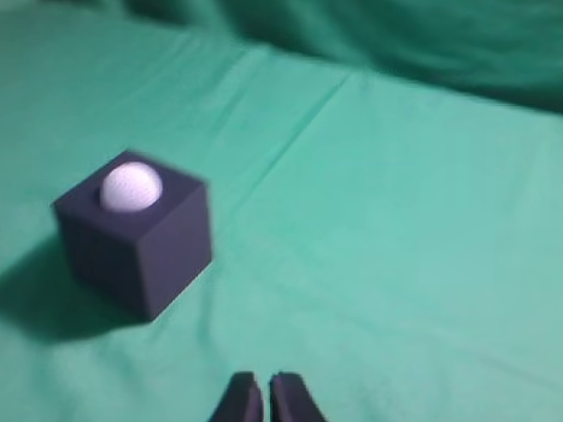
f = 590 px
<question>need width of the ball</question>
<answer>~4.2 cm</answer>
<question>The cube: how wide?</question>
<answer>~12.1 cm</answer>
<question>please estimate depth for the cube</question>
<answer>~40.1 cm</answer>
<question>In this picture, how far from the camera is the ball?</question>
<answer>~41.2 cm</answer>
